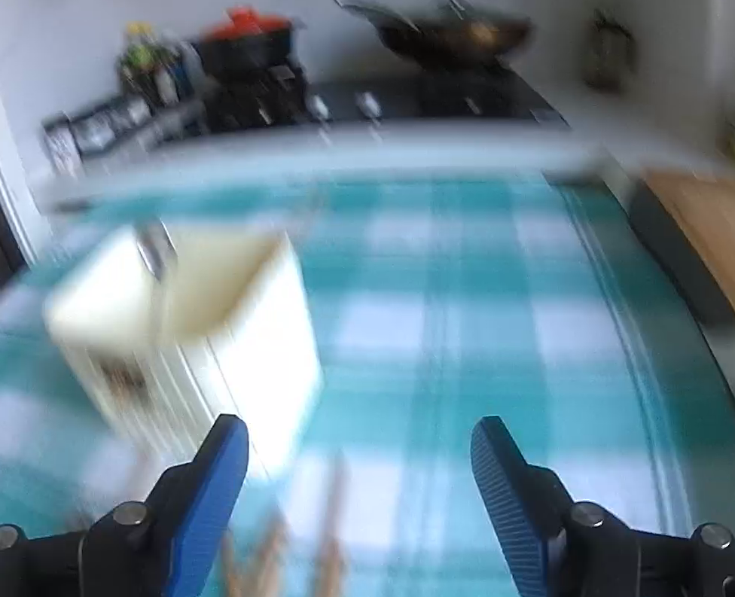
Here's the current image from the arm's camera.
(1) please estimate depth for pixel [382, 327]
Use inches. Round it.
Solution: 17 inches
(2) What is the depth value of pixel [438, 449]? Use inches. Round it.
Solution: 12 inches
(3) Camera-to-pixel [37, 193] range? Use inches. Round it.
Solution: 29 inches
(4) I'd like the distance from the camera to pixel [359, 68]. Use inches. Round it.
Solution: 43 inches
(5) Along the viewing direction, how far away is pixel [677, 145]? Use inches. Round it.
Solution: 24 inches
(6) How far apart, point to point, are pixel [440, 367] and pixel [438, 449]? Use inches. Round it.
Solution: 3 inches
